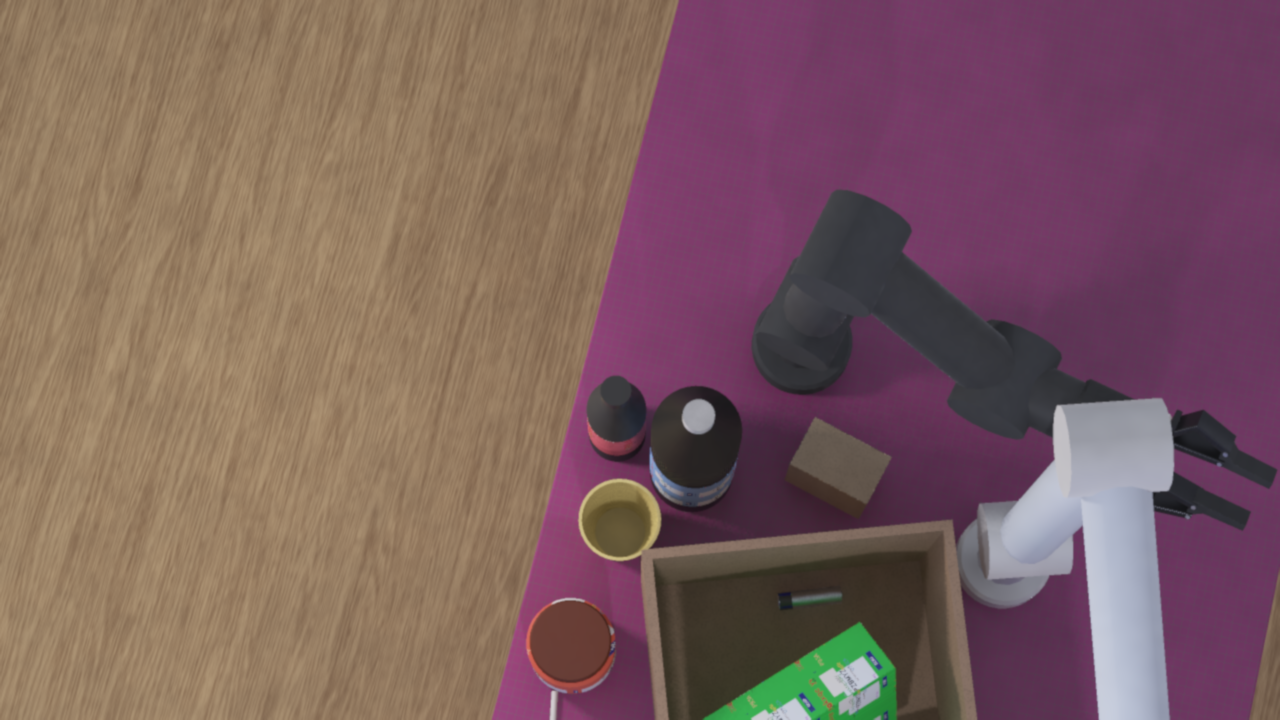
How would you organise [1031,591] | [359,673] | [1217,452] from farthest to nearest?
[359,673], [1031,591], [1217,452]

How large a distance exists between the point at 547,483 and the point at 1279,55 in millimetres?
1174

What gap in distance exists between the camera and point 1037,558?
2.492 meters

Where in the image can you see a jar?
[571, 645]

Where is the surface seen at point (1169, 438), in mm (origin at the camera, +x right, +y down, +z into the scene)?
(415, 62, 2050)

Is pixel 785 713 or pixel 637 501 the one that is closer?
pixel 785 713

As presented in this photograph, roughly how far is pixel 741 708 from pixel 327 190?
1.354m

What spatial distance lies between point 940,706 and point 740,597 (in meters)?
0.234

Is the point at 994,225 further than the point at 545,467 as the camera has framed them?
No

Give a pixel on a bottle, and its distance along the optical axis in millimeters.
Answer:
(694, 448), 2476 millimeters

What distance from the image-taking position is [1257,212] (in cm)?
280.4

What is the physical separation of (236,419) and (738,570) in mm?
1102

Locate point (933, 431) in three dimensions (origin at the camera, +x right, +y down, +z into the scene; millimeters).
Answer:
(309, 75, 2754)

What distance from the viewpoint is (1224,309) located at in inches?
109.53

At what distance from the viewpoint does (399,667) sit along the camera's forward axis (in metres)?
3.468

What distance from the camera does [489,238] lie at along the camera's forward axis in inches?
141.36

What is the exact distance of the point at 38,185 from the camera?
360.5 cm

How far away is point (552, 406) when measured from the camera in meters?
3.542

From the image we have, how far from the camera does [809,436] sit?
2651 millimetres
